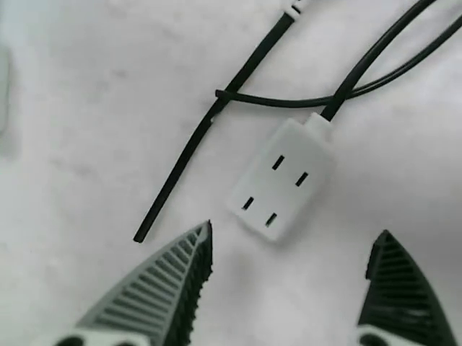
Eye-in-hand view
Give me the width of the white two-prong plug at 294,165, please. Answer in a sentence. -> The estimated width of the white two-prong plug at 294,165 is 1.3 in.
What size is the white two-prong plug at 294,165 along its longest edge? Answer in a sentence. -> Lengthwise, the white two-prong plug at 294,165 comes in at around 2.5 in.
